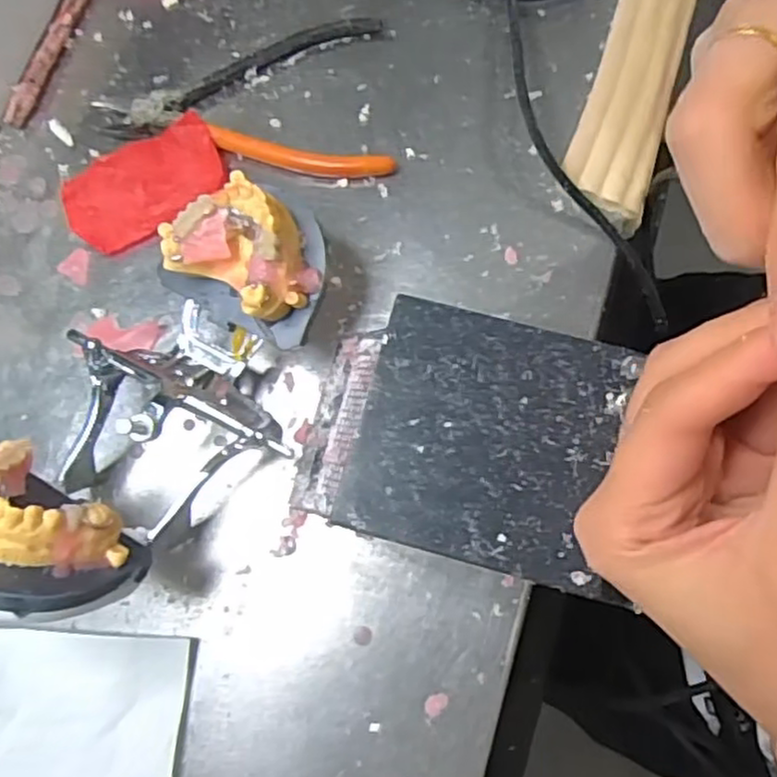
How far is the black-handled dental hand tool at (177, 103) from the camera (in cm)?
36.7
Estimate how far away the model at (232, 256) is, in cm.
28.8
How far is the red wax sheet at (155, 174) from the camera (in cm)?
35.0
